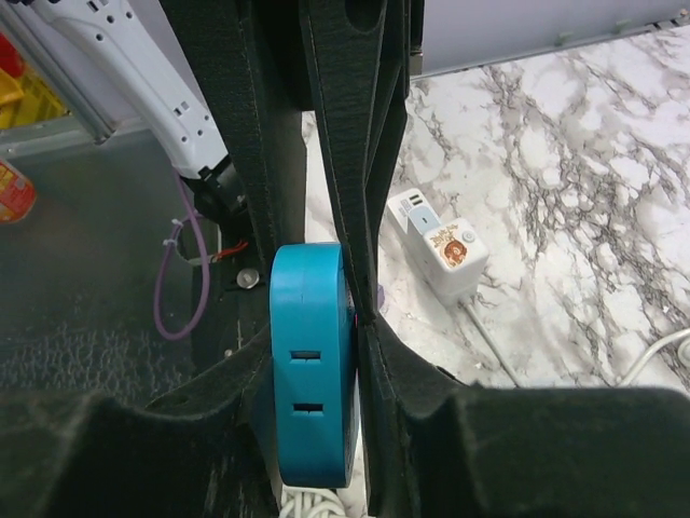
How far back from the lens is point (601, 219)? Round it. -> About 54 cm.
How far away does point (52, 311) sit from the point where this was shot? Round it. -> About 58 cm.
How far is point (565, 62) from me, looking through this camera? Round it. -> About 69 cm.
Check: point (470, 340) nearer than 100 cm to camera? Reply YES or NO. -> YES.
At what distance from the camera does point (43, 289) appear? Round it. -> About 60 cm.
Looking at this photo, what's the depth of point (456, 78)? Round it. -> About 70 cm.
